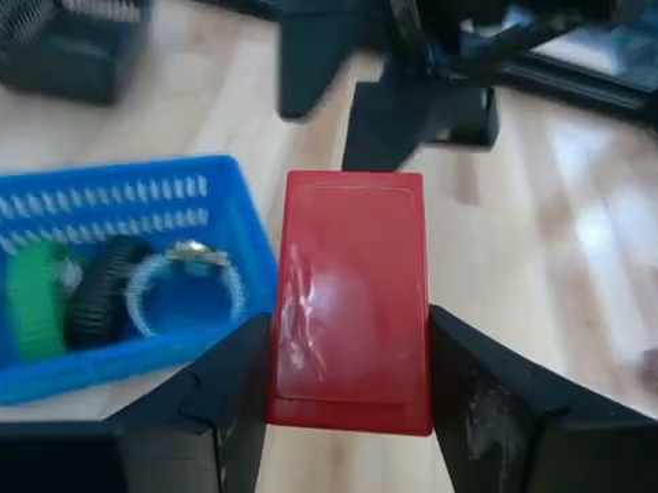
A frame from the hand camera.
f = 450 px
The depth at the spot at pixel x=573, y=188 is 0.420 m.
The spot at pixel x=469, y=138 sits 0.233 m from the camera.
Depth-wise, of the spot at pixel x=288, y=236 and the spot at pixel x=228, y=217, the nearer is the spot at pixel x=288, y=236.
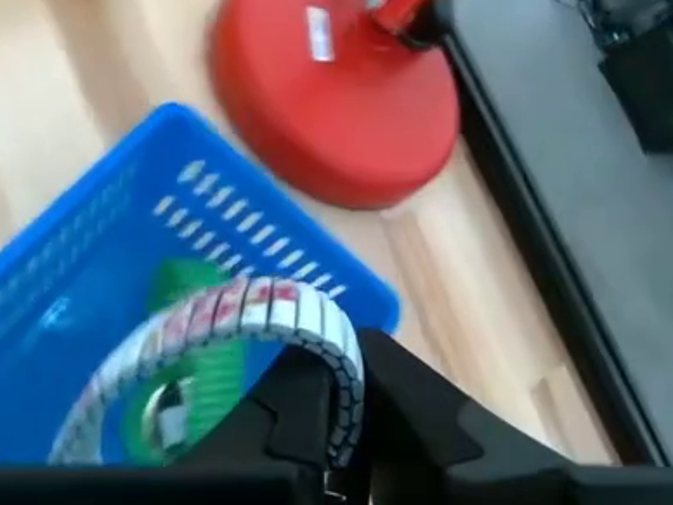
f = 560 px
The depth at the spot at pixel x=235, y=273 is 0.228 m.
The spot at pixel x=325, y=360 sits 0.087 m from the camera.
Depth-wise, of the spot at pixel x=141, y=264 and the spot at pixel x=642, y=250, the nearer is the spot at pixel x=141, y=264.
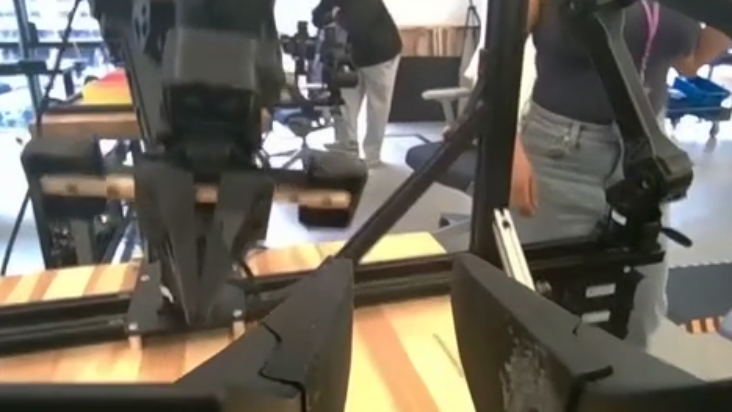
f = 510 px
The depth at the spot at pixel x=413, y=282 is 0.638 m.
The spot at pixel x=441, y=58 sits 4.577 m from the camera.
Depth-wise, of the spot at pixel x=692, y=226 and the spot at pixel x=118, y=375, the nearer is the spot at pixel x=118, y=375.
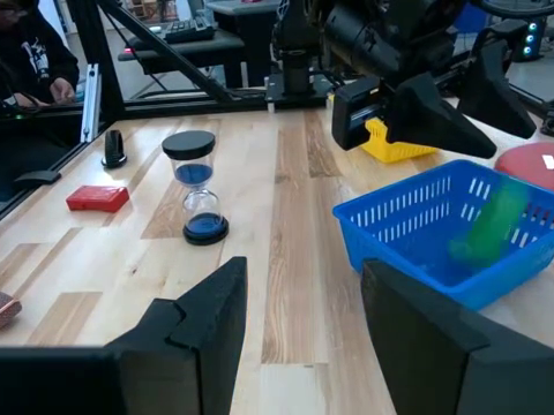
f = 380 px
The depth at the spot at pixel x=106, y=141 is 0.546 m.
The spot at pixel x=493, y=74 sits 0.291 m from the camera.
Depth-wise, of the spot at pixel x=334, y=362 and the spot at pixel x=321, y=223, the nearer is the spot at pixel x=334, y=362.
